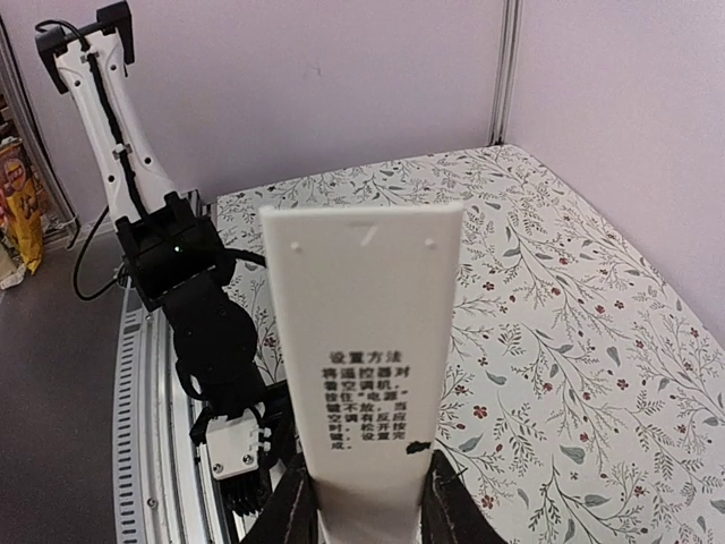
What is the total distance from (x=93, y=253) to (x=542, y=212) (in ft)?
2.830

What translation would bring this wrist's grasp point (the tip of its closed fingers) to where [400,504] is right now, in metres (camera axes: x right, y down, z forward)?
(0.008, 0.006, -0.009)

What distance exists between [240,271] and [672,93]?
0.743 metres

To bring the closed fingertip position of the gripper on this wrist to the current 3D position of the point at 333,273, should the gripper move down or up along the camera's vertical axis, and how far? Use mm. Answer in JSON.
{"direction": "up", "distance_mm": 52}

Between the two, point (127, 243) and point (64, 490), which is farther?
point (64, 490)

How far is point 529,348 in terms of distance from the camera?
0.458 metres

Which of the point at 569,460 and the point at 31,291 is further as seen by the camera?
the point at 31,291

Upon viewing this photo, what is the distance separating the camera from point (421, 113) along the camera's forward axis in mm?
824

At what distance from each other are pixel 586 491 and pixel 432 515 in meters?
0.373

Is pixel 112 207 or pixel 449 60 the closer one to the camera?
pixel 112 207

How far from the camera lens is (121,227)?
10.42 inches

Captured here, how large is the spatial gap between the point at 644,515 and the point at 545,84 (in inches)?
31.05

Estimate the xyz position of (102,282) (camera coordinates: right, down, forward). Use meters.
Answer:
(-0.457, 0.023, 0.569)

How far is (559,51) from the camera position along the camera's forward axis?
0.626m

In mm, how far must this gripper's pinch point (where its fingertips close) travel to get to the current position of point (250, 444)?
207

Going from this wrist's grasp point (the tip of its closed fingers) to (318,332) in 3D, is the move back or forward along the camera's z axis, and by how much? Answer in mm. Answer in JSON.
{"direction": "back", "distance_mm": 34}

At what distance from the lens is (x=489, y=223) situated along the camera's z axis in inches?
25.22

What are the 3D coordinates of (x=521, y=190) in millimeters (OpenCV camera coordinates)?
(313, -156, 718)

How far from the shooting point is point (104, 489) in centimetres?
32.4

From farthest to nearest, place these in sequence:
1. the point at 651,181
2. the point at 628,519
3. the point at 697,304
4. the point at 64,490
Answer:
the point at 651,181 > the point at 697,304 > the point at 64,490 > the point at 628,519

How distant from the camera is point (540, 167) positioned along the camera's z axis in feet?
2.584

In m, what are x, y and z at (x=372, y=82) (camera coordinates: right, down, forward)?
(0.016, -0.387, 0.738)

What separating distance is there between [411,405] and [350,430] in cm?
1.3

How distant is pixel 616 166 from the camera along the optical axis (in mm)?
593

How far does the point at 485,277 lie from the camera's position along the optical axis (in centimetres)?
55.2

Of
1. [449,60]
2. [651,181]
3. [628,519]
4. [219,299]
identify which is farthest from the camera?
[449,60]

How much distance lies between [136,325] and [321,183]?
0.437 meters
